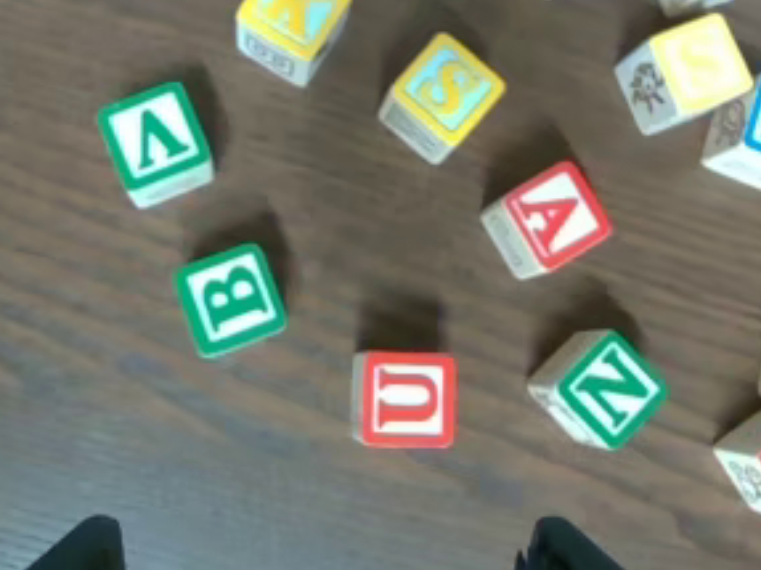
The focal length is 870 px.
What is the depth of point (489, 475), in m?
0.31
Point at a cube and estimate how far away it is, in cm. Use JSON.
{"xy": [290, 22], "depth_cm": 29.2}
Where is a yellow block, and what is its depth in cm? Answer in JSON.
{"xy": [449, 88], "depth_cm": 29.4}
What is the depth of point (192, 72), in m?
0.32
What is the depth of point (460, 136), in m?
0.29
